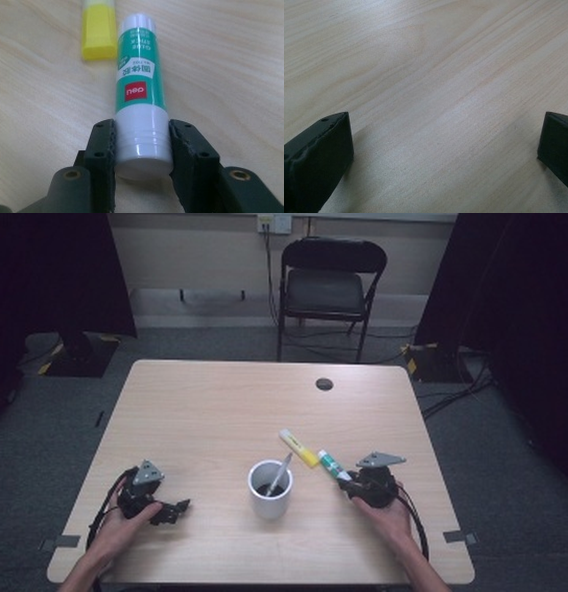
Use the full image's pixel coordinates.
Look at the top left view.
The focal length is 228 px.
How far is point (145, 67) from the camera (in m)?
0.103
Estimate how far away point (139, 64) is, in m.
0.104
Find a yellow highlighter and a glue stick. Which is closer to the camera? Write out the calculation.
Yellow highlighter: pixel (99, 28), depth ≈ 15.0 cm
Glue stick: pixel (141, 78), depth ≈ 9.9 cm
Comparison: 9.9 < 15.0
Answer: glue stick
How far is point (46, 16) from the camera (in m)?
0.181
